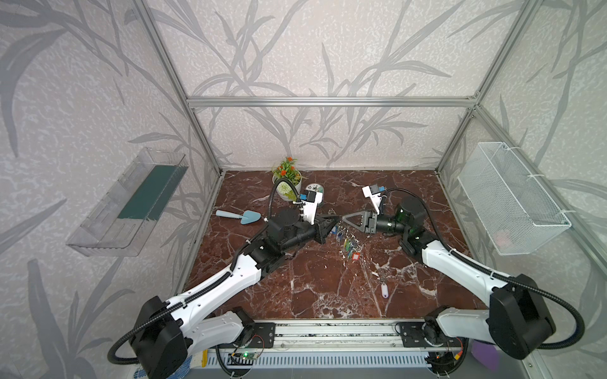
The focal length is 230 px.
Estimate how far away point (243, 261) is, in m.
0.534
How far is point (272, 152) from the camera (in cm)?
120.4
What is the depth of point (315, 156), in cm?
122.9
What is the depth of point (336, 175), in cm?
121.6
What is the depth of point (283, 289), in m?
0.849
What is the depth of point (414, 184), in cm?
118.7
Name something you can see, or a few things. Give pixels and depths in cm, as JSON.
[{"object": "lilac key tag", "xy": [384, 290], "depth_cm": 84.9}]
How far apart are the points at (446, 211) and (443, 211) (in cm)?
1.6
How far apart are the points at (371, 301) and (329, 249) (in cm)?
24.4
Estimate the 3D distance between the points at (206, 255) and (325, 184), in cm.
61.4
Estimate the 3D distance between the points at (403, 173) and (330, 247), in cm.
58.7
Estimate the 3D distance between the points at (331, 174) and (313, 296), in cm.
61.0
